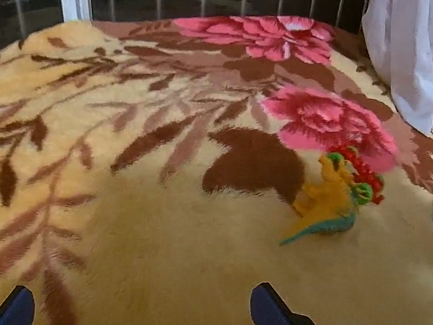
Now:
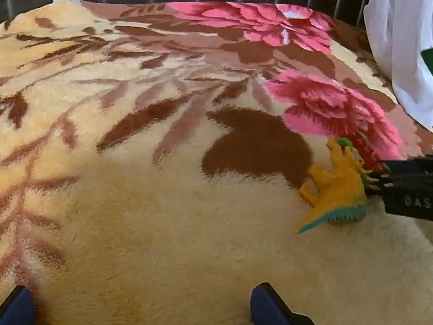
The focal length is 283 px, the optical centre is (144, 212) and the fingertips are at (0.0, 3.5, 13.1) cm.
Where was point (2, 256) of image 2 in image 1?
[32, 263]
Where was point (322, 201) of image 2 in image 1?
[309, 214]
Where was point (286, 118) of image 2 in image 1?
[281, 135]
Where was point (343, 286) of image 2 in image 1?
[328, 289]
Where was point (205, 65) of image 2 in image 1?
[208, 85]
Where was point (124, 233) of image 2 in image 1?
[135, 242]
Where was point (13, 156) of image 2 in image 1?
[37, 176]
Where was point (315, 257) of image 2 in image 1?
[302, 263]
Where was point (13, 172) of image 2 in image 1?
[38, 190]
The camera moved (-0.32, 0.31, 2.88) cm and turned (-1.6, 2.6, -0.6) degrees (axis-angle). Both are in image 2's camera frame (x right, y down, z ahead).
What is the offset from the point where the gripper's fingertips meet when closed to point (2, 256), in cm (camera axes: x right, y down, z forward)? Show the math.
In image 1: (32, 263)
Lens distortion: too large to triangulate
Depth by eye ≈ 13.3 cm
Right of the camera ≈ -7.4 cm
Down from the camera ≈ 2.3 cm
From the fingertips = (right, down, depth) - fingertips = (-7.4, 2.3, 13.3) - (0.0, 3.5, 13.1) = (-7.4, -1.2, 0.2) cm
Between the fingers? no
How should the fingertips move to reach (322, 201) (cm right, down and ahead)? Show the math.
In image 1: (309, 214)
Lens distortion: too large to triangulate
Depth by eye ≈ 14.6 cm
Right of the camera ≈ 10.7 cm
Down from the camera ≈ -0.7 cm
From the fingertips = (right, down, depth) - fingertips = (10.7, -0.7, 14.6) - (0.0, 3.5, 13.1) = (10.7, -4.2, 1.5) cm
Between the fingers? no
